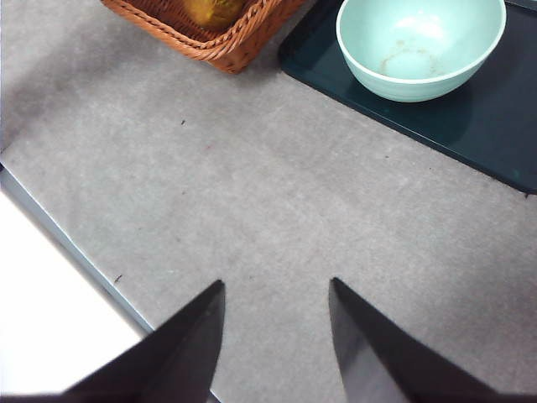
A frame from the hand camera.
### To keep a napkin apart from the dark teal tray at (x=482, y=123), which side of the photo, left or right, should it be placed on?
Left

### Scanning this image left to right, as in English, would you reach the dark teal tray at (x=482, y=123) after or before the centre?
After

